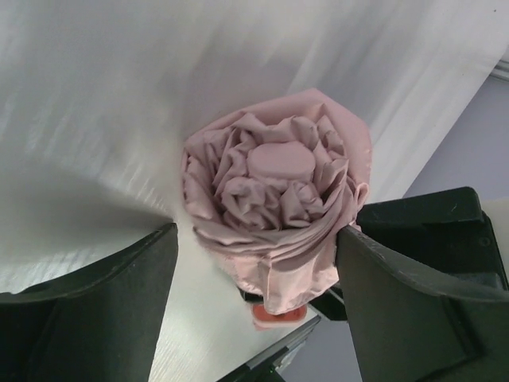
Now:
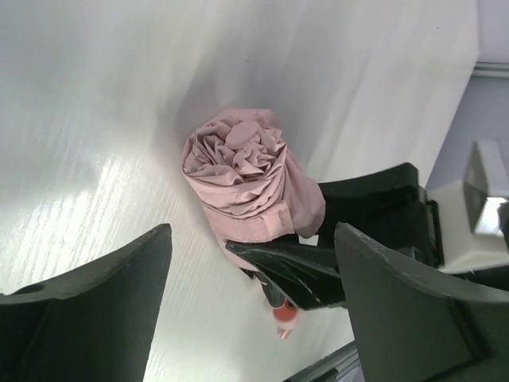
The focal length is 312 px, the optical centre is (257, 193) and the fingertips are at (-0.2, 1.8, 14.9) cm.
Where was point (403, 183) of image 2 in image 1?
[470, 217]
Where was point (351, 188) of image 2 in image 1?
[401, 216]
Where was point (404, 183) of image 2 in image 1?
[471, 217]
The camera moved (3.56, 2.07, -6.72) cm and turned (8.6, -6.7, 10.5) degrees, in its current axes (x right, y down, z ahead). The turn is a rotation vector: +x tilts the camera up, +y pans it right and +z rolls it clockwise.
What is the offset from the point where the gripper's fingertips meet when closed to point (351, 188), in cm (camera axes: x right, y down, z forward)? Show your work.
In image 1: (401, 216)
Lens distortion: small
Without the rotation = (401, 216) rotated by (-8.6, 6.7, -10.5) degrees = (457, 234)
Shift in x = 457 - 351 = 106 px
Pixels from centre = 457 - 257 = 200 px
Depth = (focal length × move right - pixels from centre × move ahead) / shift = (312 × 3.56 - 200 × (-6.72)) / 106 = (1110.72 - (-1344)) / 106 = 2454.72 / 106 = 23.2 cm
Right of the camera = (x - centre x) × depth / focal length = (351 - 257) × 23.2 / 312 = 7.0 cm
Down from the camera = (y - centre y) × depth / focal length = (188 - 193) × 23.2 / 312 = -0.4 cm
Offset = (right, down, depth) - fingertips = (7.0, -0.4, 23.2) - (-0.2, 1.8, 14.9) = (7.2, -2.2, 8.3) cm
Between the fingers? no
